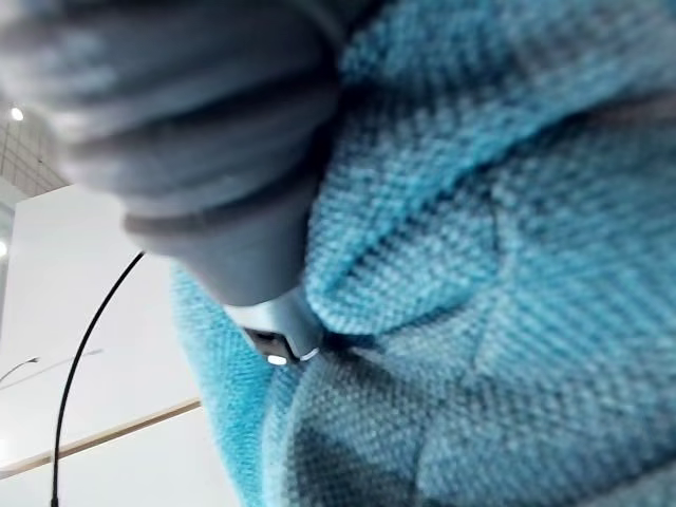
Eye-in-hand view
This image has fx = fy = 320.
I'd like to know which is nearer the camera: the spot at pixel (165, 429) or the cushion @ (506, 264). The cushion @ (506, 264)
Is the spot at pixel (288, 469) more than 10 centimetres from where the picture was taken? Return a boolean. False
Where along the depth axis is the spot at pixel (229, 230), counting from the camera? 6.3 centimetres
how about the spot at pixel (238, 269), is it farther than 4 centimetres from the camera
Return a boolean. True
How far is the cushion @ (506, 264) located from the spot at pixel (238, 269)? 5.2 centimetres
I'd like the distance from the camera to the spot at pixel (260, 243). 6.5 centimetres
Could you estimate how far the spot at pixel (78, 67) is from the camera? 4.8 centimetres
